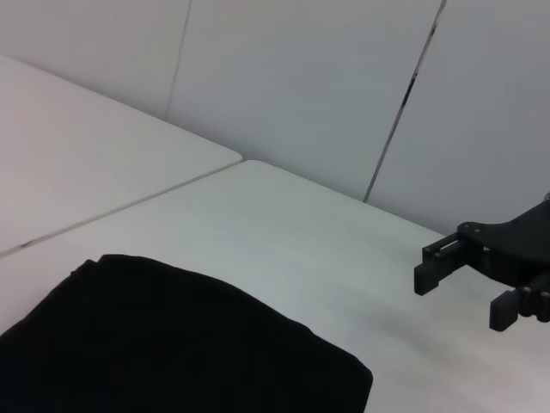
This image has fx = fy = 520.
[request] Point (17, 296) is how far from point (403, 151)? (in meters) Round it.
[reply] 0.59 meters.
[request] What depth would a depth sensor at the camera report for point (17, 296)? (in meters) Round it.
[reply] 0.39 meters.
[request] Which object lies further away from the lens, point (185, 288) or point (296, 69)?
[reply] Point (296, 69).
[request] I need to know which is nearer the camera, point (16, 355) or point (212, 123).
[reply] Point (16, 355).
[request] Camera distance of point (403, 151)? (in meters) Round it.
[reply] 0.80 meters.
